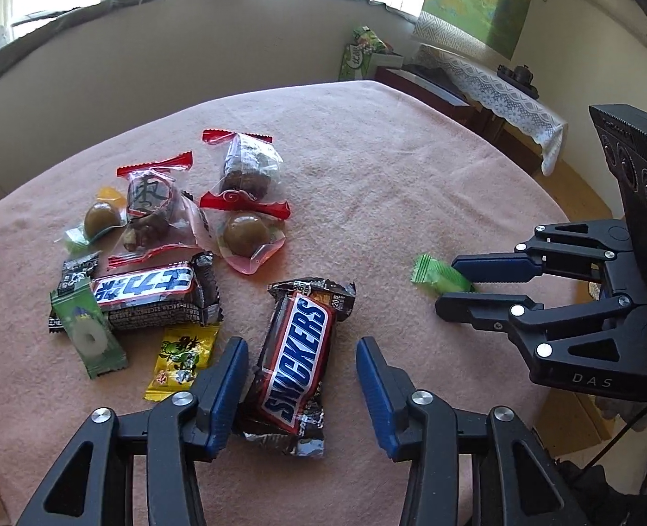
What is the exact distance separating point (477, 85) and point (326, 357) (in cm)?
127.0

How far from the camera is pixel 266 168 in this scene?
0.542 ft

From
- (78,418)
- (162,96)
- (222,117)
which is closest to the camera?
(78,418)

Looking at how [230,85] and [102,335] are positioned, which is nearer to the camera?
[102,335]

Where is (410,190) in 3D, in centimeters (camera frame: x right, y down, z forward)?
(7.0, -5.8, 21.6)

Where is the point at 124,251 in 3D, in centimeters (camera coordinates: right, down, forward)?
(-11.8, -0.8, 14.0)

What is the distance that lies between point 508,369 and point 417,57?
1311 mm

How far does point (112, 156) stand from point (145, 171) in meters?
0.108

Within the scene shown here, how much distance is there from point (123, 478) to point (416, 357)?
0.133 meters

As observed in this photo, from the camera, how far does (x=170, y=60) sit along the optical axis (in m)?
0.470

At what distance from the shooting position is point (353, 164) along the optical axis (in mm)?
225

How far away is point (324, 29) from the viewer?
668 mm

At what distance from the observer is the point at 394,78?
0.761 metres

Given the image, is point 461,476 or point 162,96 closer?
point 461,476

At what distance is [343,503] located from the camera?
85mm

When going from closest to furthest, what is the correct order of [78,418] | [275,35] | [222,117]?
1. [78,418]
2. [222,117]
3. [275,35]

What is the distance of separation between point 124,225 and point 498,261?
0.234 m

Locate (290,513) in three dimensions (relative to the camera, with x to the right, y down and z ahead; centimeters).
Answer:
(-1.1, 9.9, 8.0)

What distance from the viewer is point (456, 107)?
687mm

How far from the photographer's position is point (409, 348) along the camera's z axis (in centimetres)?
13.4

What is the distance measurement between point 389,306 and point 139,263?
134mm

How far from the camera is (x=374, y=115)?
307 mm

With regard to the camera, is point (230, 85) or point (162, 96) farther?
point (230, 85)
